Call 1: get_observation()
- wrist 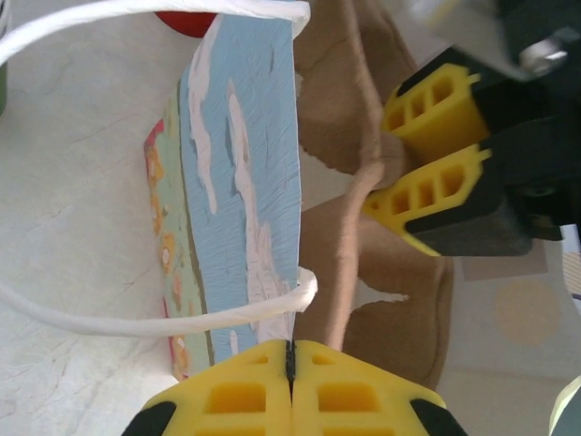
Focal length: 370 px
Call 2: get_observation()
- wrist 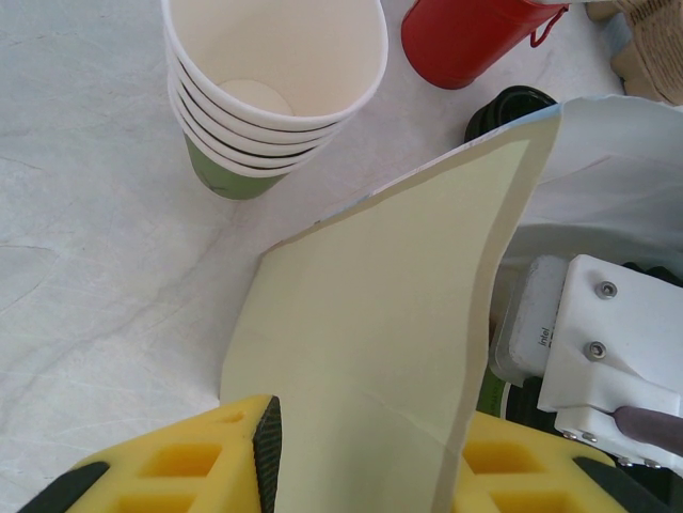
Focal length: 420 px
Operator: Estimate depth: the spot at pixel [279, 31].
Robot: 21.3 cm, roughly.
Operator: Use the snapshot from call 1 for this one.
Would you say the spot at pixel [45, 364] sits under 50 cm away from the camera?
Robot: Yep
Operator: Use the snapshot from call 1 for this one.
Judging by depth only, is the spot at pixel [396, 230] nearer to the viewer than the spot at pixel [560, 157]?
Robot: Nope
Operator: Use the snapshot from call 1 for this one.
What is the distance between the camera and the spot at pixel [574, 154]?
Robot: It's 9.8 cm away.
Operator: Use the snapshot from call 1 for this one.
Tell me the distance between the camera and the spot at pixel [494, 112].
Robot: That's 13.2 cm.
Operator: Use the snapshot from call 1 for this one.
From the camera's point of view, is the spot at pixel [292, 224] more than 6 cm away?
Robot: Yep
